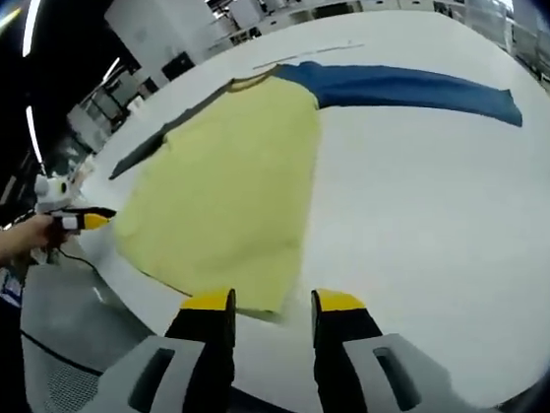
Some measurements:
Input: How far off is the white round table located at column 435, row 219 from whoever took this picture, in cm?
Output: Estimated at 11.6 centimetres.
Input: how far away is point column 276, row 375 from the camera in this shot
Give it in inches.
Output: Approximately 4.1 inches.
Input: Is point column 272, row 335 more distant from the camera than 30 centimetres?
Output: No.
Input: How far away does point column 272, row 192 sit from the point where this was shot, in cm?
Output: Point column 272, row 192 sits about 19.1 centimetres away.
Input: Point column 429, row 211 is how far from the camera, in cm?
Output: It's roughly 12.1 centimetres from the lens.
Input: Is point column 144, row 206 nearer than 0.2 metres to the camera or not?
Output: No.
